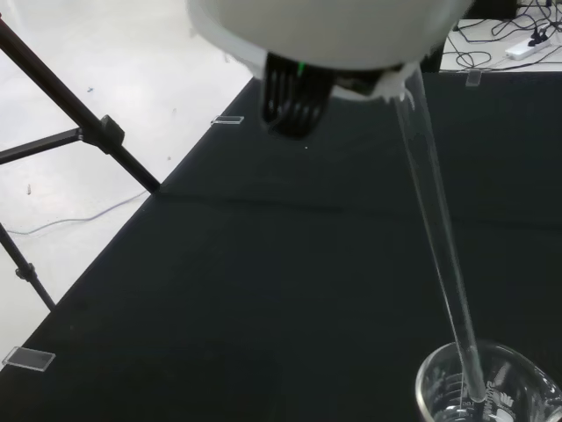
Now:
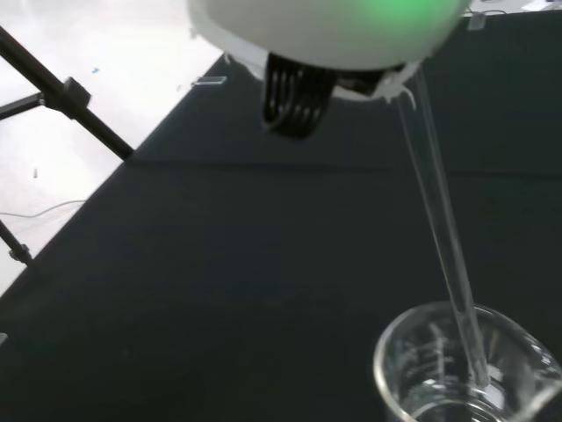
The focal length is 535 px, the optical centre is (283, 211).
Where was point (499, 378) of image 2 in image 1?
[510, 404]
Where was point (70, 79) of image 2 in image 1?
[107, 117]
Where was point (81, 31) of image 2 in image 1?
[74, 49]
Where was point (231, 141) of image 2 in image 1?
[252, 179]
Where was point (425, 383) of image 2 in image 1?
[448, 408]
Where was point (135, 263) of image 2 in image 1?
[171, 291]
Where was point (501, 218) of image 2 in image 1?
[502, 263]
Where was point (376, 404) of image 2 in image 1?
out of view
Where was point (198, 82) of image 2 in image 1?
[216, 120]
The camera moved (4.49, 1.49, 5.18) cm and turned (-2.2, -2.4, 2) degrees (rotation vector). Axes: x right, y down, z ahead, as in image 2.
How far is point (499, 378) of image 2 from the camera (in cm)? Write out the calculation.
In image 1: (510, 404)
Lens distortion: small
Without the rotation = (510, 404) rotated by (2.2, 2.4, -2) degrees = (540, 376)
Shift in x = 540 − 499 = 41 px
Pixels from centre = 540 − 283 = 257 px
Depth = (focal length × move right − pixels from centre × move ahead) ÷ shift = (535 × 4.49 − 257 × 5.18) ÷ 41 = (2402.15 − 1331.26) ÷ 41 = 1070.89 ÷ 41 = 26.1 cm
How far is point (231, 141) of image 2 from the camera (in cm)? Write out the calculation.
In image 1: (252, 179)
Lens distortion: small
Without the rotation = (252, 179) rotated by (2.2, 2.4, -2) degrees = (273, 159)
Shift in x = 273 − 231 = 42 px
Pixels from centre = 273 − 283 = -10 px
Depth = (focal length × move right − pixels from centre × move ahead) ÷ shift = (535 × 4.49 − (-10) × 5.18) ÷ 42 = (2402.15 − (-51.8)) ÷ 42 = 2453.95 ÷ 42 = 58.4 cm
